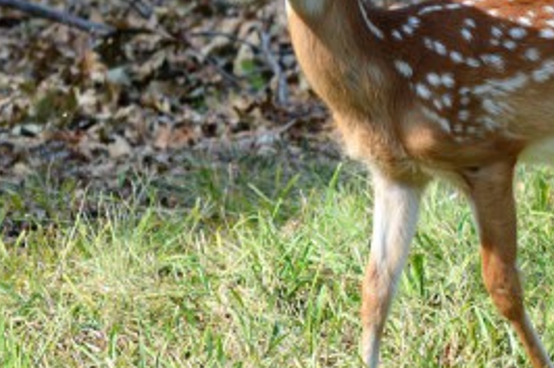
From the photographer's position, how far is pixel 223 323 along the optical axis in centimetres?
1084

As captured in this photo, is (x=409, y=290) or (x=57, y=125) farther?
(x=57, y=125)

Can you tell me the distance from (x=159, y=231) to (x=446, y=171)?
2556mm

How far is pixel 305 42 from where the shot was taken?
10.1m

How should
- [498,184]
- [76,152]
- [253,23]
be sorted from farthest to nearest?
[253,23], [76,152], [498,184]

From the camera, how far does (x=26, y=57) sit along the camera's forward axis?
16.0 metres

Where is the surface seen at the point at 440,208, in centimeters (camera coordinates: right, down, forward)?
(58, 9, 1232)

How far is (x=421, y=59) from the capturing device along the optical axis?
32.9 feet

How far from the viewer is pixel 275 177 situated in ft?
43.8

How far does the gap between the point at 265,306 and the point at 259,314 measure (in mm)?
128

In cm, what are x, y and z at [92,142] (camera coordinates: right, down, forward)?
(-75, -17, 1412)

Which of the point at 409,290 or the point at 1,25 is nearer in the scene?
the point at 409,290

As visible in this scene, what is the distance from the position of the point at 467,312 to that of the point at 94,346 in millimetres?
1154

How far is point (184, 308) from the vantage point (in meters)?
11.0

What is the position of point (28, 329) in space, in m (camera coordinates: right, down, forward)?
(-0.77, 0.45, 10.84)

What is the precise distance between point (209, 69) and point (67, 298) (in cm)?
468

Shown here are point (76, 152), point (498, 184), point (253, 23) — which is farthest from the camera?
point (253, 23)

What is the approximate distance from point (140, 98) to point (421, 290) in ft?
14.3

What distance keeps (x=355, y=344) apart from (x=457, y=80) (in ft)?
3.71

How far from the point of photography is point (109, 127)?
14608 mm

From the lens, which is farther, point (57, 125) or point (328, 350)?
point (57, 125)

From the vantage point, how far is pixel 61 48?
16215 millimetres

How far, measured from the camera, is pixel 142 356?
1040cm
